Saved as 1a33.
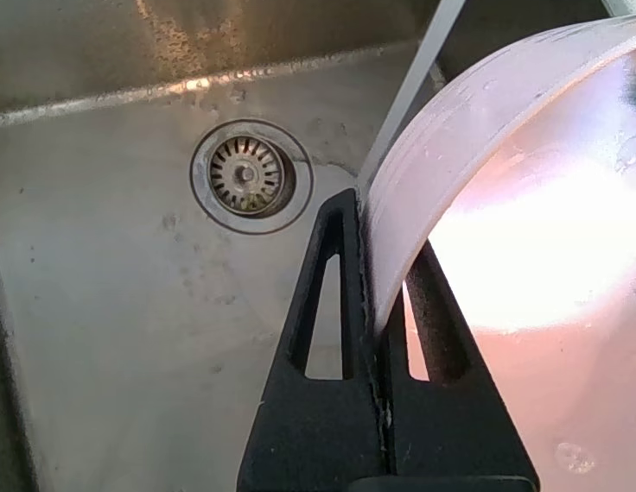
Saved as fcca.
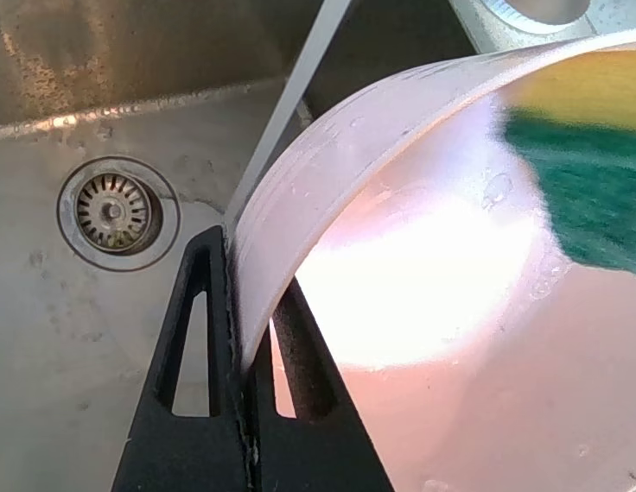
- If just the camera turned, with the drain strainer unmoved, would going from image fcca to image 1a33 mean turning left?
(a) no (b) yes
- b
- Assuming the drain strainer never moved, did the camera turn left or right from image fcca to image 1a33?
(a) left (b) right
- a
